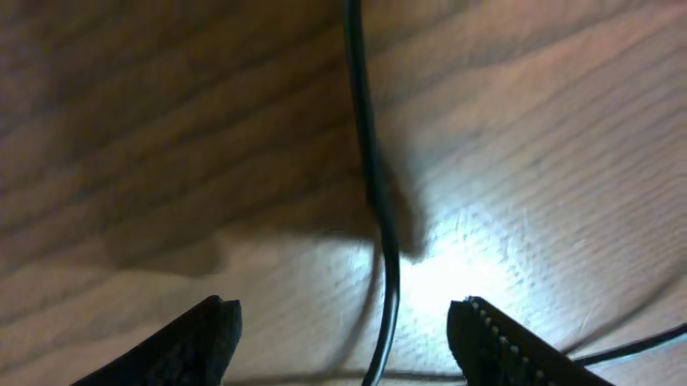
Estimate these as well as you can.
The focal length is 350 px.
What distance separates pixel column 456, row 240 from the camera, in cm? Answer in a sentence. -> Pixel column 456, row 240 has a depth from the camera of 11.2 cm.
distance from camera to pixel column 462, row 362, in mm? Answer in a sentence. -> Pixel column 462, row 362 has a depth from the camera of 96 mm.
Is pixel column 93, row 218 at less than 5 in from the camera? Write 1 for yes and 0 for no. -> 1
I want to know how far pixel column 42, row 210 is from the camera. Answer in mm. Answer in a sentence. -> Looking through the camera, pixel column 42, row 210 is about 97 mm away.
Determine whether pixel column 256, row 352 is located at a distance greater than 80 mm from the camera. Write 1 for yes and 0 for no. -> 1
